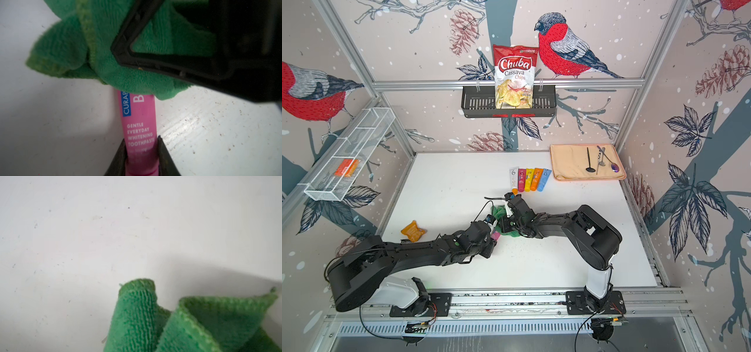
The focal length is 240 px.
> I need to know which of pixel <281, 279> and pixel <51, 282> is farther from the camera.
pixel <51, 282>
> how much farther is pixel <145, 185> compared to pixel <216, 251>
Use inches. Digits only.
1.6
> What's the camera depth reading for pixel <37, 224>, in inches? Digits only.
8.7
